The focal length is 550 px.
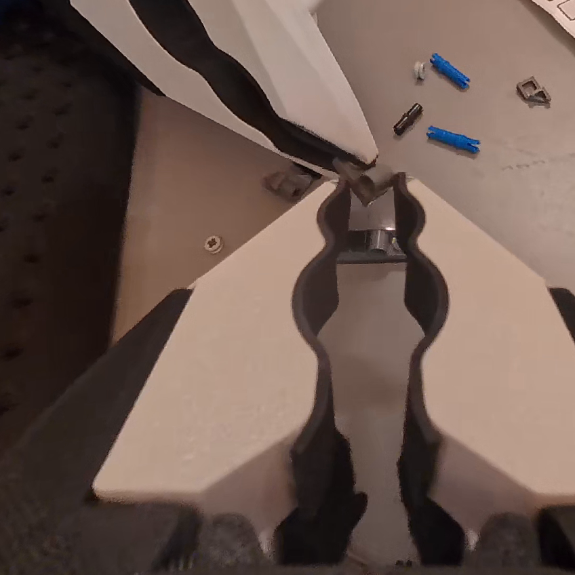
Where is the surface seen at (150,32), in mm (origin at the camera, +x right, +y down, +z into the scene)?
(-37, -73, 155)

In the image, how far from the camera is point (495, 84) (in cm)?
22.5

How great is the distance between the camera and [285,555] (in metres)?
0.18

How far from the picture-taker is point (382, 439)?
187mm

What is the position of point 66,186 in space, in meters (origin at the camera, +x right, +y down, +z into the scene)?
(-0.099, -0.049, 0.271)

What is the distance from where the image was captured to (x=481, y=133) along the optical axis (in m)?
0.22

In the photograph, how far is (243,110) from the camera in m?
0.15

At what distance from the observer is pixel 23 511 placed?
0.07 m

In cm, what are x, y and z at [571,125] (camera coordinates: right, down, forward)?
(11.7, -6.7, 20.3)

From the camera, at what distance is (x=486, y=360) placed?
7.9cm

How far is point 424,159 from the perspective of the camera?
225 mm

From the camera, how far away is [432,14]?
0.842 feet
